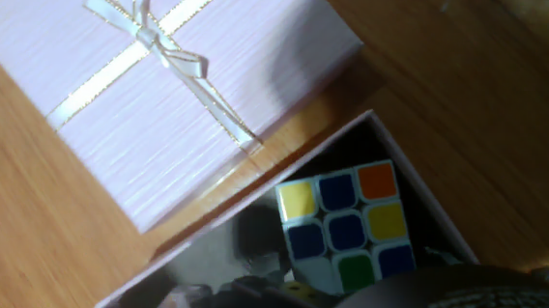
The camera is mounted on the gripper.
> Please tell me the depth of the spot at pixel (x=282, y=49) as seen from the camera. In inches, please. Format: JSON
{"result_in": 8.8}
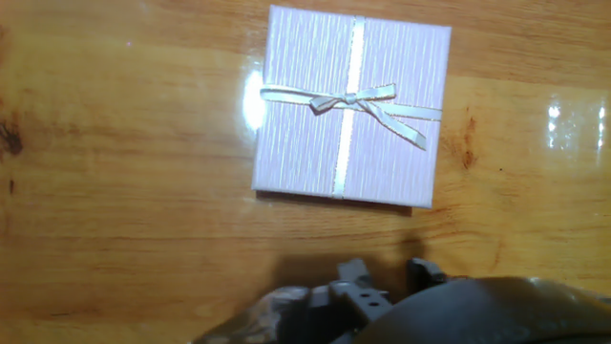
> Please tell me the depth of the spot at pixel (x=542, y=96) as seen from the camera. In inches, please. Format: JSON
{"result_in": 17.2}
